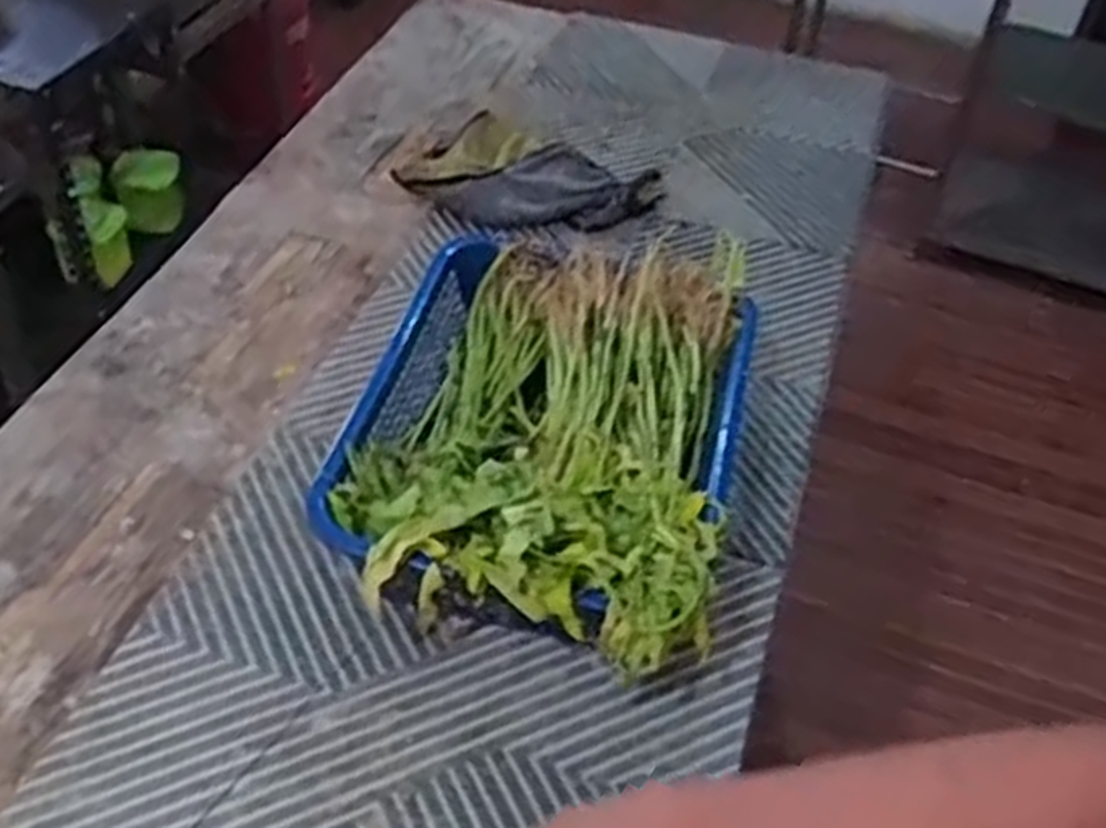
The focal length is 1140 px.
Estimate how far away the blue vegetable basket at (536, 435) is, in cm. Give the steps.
Edges: (652, 245), (652, 672)
True span ≈ 30.3 cm
Span in pixels = 672 - 245 = 427 px
Distance = focal length · true span / span in pixels = 1140 · 30.3 / 427 = 80.9 cm
